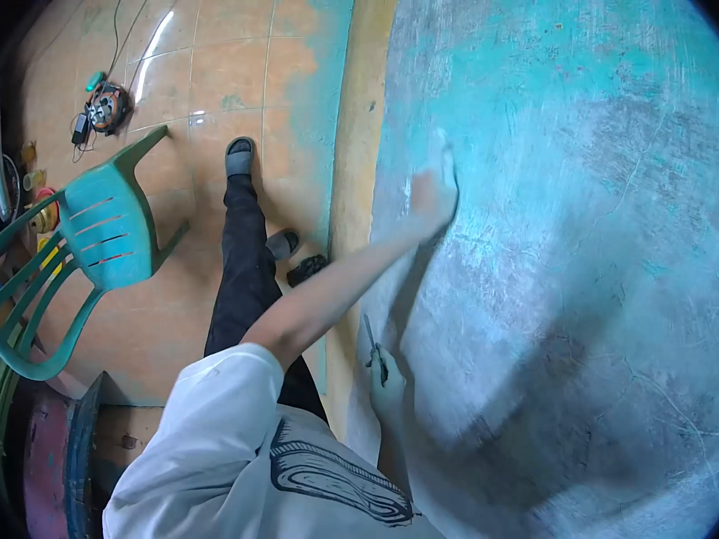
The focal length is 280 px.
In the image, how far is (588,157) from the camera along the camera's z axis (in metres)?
0.182

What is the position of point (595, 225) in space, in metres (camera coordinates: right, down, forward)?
(0.221, -0.044, 0.187)

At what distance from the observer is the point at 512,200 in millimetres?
296

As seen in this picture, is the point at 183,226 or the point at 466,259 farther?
the point at 183,226

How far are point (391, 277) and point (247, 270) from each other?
0.337 meters

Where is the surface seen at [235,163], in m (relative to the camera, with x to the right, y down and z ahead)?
(-0.473, -0.407, 0.928)

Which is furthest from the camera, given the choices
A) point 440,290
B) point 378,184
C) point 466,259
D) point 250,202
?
point 250,202

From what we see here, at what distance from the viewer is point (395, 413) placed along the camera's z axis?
461 millimetres

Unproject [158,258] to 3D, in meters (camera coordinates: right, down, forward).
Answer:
(-0.640, -0.040, 0.708)

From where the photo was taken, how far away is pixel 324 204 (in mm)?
1195

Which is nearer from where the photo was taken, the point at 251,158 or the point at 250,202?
the point at 250,202

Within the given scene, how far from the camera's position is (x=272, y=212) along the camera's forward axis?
1143 millimetres

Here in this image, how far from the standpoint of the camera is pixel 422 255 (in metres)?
0.519

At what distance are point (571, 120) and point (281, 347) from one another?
0.403 m

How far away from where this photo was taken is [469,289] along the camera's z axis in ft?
1.304

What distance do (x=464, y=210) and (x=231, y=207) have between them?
691 mm

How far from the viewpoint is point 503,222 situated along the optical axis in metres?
0.316

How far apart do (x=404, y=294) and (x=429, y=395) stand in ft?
0.758

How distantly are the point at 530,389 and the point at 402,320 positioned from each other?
1.229 feet

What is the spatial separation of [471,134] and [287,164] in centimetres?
86.3

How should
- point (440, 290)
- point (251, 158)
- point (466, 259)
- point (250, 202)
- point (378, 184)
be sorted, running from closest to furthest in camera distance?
point (466, 259) → point (440, 290) → point (378, 184) → point (250, 202) → point (251, 158)

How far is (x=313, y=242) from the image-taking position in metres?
1.289
